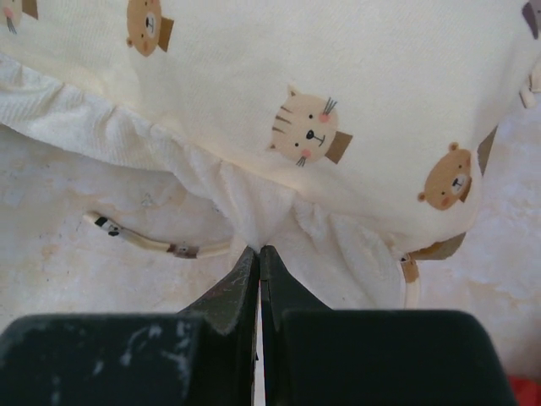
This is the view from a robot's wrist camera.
<question>what depth is the point at <502, 130> at
Measure in cm. Digits only.</question>
<answer>31.3</answer>
<question>In this photo, does the point at <58, 383> lie less than 6.9 cm from the point the shot was taken from?</question>
<answer>yes</answer>
<question>Can you tell if the point at <343, 143> is more than 30 cm away from the camera?</question>
<answer>no</answer>
<question>Depth ordering question: the point at <538, 158> in front of the point at <19, 93> relative to the camera?</question>
<answer>no</answer>
<question>Tell me the distance from the viewpoint to the point at <430, 377>. Measure in cm. Digits only.</question>
<answer>3.0</answer>
<question>What's the range from the camera to the point at <78, 219>? Measure in cm. Digits only.</question>
<answer>27.3</answer>
